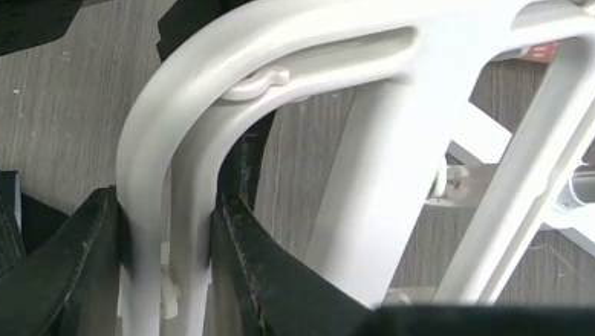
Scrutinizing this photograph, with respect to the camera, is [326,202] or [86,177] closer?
[326,202]

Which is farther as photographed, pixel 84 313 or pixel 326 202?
pixel 326 202

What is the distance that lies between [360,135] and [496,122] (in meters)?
0.329

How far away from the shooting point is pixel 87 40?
13.87 inches

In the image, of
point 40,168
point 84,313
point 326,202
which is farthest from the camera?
point 40,168

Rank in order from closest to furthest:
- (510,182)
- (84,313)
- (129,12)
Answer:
(84,313) < (510,182) < (129,12)

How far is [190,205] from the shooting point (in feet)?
0.422

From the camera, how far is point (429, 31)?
0.129 meters

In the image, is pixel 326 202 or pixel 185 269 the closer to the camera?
pixel 185 269

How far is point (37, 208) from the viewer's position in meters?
0.328

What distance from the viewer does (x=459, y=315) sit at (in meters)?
0.037

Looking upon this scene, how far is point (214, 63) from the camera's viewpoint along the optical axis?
0.110 meters

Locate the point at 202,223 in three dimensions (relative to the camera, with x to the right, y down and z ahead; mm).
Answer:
(-19, 11, 133)

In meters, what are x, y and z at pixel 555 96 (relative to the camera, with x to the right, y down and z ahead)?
(0.062, -0.018, 0.174)

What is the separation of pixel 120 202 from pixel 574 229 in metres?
0.423

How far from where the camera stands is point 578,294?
1.656 ft

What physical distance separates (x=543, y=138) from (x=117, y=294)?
0.374 ft

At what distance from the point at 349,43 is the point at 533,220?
9.6cm

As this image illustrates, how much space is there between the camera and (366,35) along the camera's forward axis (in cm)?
13.0

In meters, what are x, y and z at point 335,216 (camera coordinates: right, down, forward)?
(0.008, 0.011, 0.158)

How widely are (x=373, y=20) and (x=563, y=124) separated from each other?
0.077 meters

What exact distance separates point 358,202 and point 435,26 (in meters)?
0.044

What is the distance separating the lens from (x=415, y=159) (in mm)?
150
